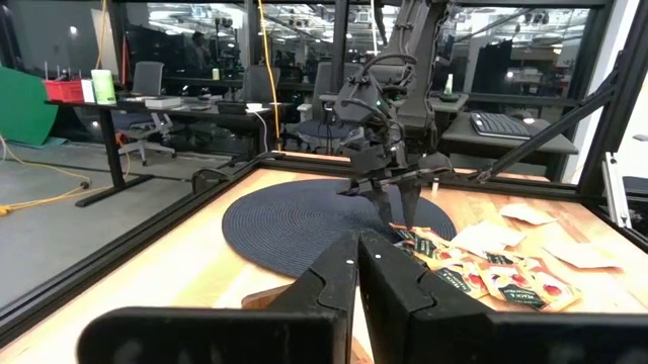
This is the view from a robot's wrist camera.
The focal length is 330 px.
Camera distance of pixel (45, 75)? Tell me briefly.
The camera sees pixel (45, 75) at a depth of 364.9 centimeters.

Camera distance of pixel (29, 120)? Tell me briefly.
The camera sees pixel (29, 120) at a depth of 363.2 centimeters.

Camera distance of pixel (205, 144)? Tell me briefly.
The camera sees pixel (205, 144) at a depth of 365.8 centimeters.

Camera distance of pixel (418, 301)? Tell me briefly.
The camera sees pixel (418, 301) at a depth of 6.1 centimeters.

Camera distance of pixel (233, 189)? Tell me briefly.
The camera sees pixel (233, 189) at a depth of 67.0 centimeters.

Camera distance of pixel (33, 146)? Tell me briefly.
The camera sees pixel (33, 146) at a depth of 376.1 centimeters.

